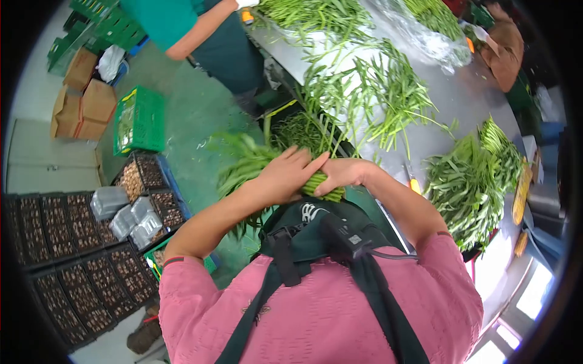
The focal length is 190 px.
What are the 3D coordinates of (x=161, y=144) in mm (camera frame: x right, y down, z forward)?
(-1289, -322, 1565)

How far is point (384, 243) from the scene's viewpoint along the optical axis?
0.318m

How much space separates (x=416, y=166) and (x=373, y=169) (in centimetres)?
27.6

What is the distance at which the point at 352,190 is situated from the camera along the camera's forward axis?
1.308 metres

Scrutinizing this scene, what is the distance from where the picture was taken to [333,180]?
38.8 cm

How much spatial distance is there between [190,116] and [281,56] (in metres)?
1.253

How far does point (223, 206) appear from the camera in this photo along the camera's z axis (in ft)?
1.080

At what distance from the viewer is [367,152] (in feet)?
1.768

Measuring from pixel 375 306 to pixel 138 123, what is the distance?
1.910 m

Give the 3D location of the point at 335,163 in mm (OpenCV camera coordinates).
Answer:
(101, -25, 389)

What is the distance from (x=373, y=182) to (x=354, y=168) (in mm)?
55

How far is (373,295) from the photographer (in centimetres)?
15.9

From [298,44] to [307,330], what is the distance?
756 millimetres

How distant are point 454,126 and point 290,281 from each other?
2.499 ft

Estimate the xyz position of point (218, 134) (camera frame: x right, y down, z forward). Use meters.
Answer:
(-0.592, -0.348, 1.489)

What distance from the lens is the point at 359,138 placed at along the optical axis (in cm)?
54.4

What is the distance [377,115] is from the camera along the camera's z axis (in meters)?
0.540

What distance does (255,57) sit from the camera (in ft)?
2.537
